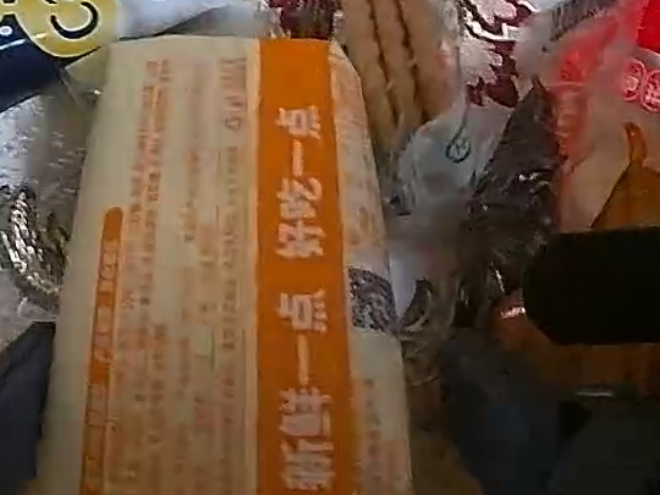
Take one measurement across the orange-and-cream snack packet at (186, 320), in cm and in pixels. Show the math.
Real span ~ 5.2 cm
Endpoints: (58, 327), (390, 310)
Apparent span = sqrt((390 - 58)**2 + (327 - 310)**2) = 332 px
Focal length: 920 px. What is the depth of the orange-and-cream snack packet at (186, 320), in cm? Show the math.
Distance = focal length * real span / apparent span = 920 * 5.2 / 332 = 14.4 cm
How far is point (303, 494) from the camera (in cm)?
11.9
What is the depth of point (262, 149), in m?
0.154
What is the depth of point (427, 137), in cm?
18.4
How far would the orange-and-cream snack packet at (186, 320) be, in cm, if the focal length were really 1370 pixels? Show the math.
Distance = focal length * real span / apparent span = 1370 * 5.2 / 332 = 21.5 cm
